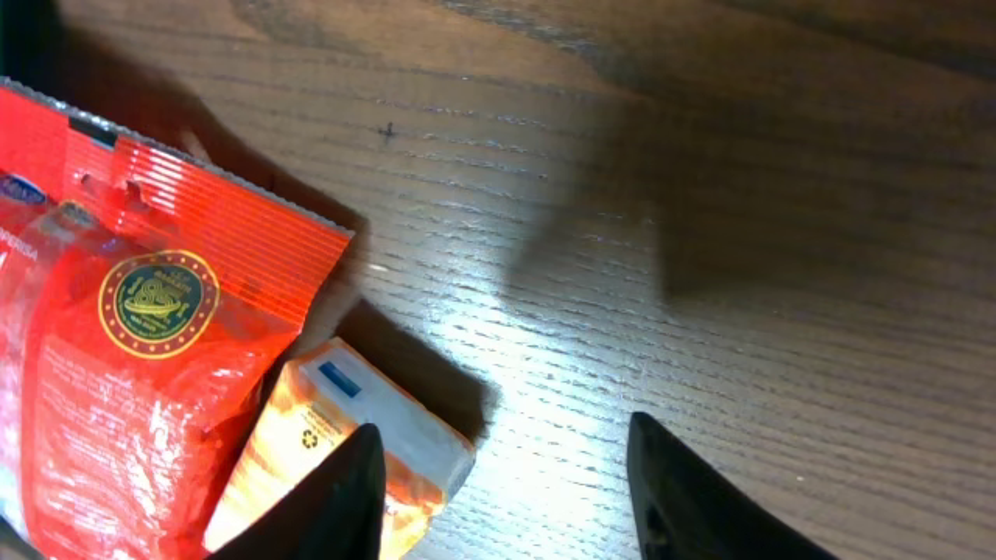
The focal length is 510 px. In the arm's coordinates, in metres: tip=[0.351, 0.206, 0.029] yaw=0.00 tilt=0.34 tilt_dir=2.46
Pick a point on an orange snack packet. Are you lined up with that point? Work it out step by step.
Orange snack packet: pixel (333, 395)
Spot straight below the gripper: (533, 378)
Gap right in the picture: about -0.046 m
Gap up in the picture: about -0.001 m
Picture right, in the arm's axes = (cos(yaw), sin(yaw)) = (cos(0.00), sin(0.00)) = (1.000, 0.000)
Picture up, in the arm's axes = (-sin(yaw), cos(yaw)) = (0.000, 1.000)
Move = gap right * picture right + gap up * picture up = -0.046 * (1.000, 0.000) + (-0.001) * (0.000, 1.000) = (-0.046, -0.001) m
Goal = tip + move = (0.351, 0.206) + (-0.046, -0.001) = (0.305, 0.205) m
Length of the move = sqrt((-0.046)^2 + (-0.001)^2) = 0.046 m
Lined up (within 0.02 m)? 0.046 >= 0.02, so no
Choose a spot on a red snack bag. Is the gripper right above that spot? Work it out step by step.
Red snack bag: pixel (164, 265)
Spot straight below the gripper: (533, 378)
Gap right in the picture: about -0.092 m
Gap up in the picture: about 0.030 m
Picture right, in the arm's axes = (cos(yaw), sin(yaw)) = (cos(0.00), sin(0.00)) = (1.000, 0.000)
Picture up, in the arm's axes = (-sin(yaw), cos(yaw)) = (0.000, 1.000)
Move = gap right * picture right + gap up * picture up = -0.092 * (1.000, 0.000) + 0.030 * (0.000, 1.000) = (-0.092, 0.030) m
Goal = tip + move = (0.351, 0.206) + (-0.092, 0.030) = (0.259, 0.236) m
Length of the move = sqrt((-0.092)^2 + 0.030^2) = 0.097 m
Lined up (within 0.02 m)? 0.097 >= 0.02, so no
